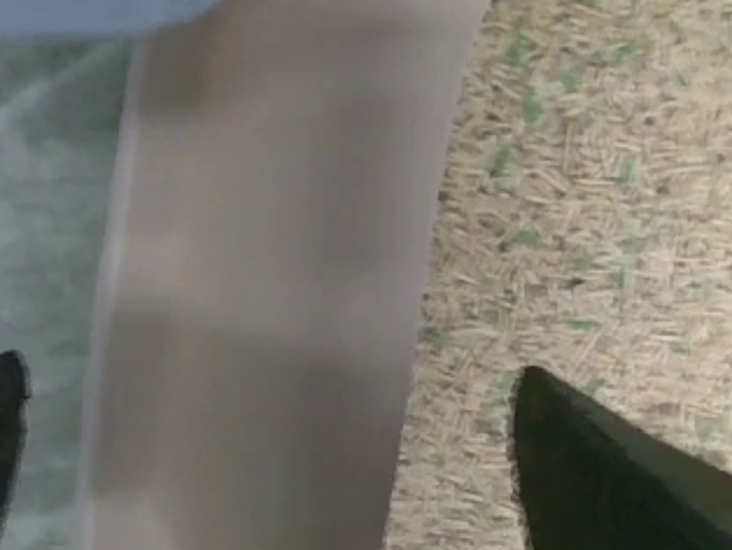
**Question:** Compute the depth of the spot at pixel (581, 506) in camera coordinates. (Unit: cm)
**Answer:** Estimated at 11.4 centimeters.

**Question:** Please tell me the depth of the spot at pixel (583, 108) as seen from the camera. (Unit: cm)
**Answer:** About 27.0 centimeters.

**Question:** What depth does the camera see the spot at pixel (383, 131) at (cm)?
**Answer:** Approximately 11.9 centimeters.

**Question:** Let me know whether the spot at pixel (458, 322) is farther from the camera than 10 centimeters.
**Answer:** Yes

